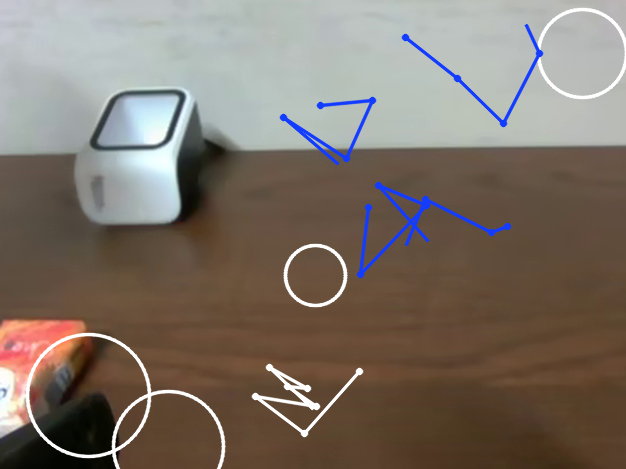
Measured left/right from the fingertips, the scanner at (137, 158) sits 20.6cm left.
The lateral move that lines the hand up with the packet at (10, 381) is 19.3cm left.
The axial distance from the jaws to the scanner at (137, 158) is 36.8cm.
